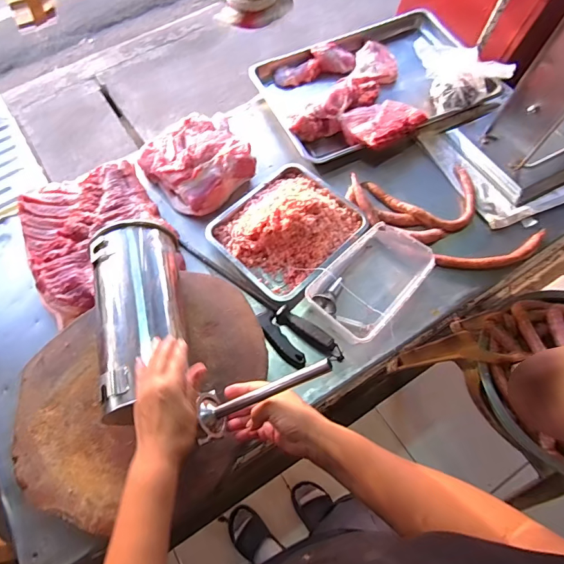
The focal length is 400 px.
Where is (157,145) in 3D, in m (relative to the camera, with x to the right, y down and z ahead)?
(-0.311, -0.338, 0.956)

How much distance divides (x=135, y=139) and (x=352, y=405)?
1.60 metres

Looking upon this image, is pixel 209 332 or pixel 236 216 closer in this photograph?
pixel 209 332

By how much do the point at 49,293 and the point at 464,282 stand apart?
2.856ft

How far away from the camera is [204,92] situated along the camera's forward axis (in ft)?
6.76

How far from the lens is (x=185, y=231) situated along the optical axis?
0.91 m

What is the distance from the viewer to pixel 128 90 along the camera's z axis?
2.03m

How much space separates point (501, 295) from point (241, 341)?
4.216 feet

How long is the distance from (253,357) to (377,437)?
31.78 inches

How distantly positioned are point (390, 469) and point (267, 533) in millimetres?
932

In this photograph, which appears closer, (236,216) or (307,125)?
(236,216)

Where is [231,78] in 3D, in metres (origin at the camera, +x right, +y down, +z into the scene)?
(-0.271, -1.064, 2.066)

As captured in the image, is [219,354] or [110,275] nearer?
[110,275]

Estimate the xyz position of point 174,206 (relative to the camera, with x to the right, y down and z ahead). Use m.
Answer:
(-0.261, -0.183, 0.936)

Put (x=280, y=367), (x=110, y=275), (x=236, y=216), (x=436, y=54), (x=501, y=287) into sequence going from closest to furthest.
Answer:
1. (x=110, y=275)
2. (x=280, y=367)
3. (x=236, y=216)
4. (x=436, y=54)
5. (x=501, y=287)

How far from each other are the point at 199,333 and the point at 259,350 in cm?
11.4

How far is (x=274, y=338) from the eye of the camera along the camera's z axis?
811mm

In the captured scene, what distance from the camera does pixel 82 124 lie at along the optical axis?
2.01 metres

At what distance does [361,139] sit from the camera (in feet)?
3.25

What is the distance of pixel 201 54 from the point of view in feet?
7.05

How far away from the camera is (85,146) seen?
6.482 ft

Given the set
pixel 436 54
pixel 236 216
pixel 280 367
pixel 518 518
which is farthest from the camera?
pixel 436 54

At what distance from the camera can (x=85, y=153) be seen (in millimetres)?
1962
